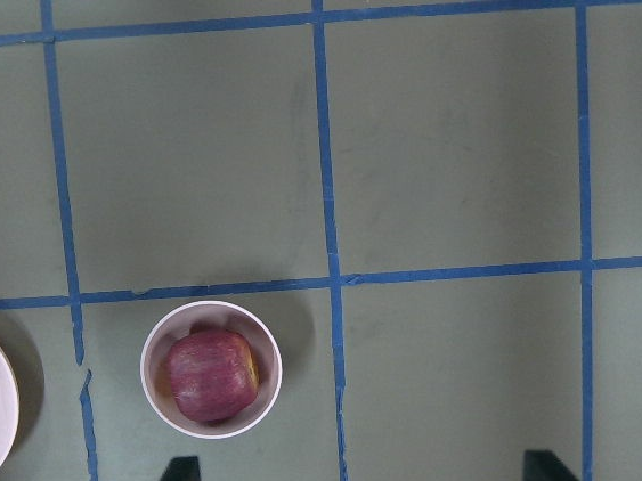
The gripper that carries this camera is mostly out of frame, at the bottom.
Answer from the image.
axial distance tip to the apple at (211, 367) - 27.6 centimeters
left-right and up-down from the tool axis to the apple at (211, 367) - left 10.4 centimeters and down 4.8 centimeters
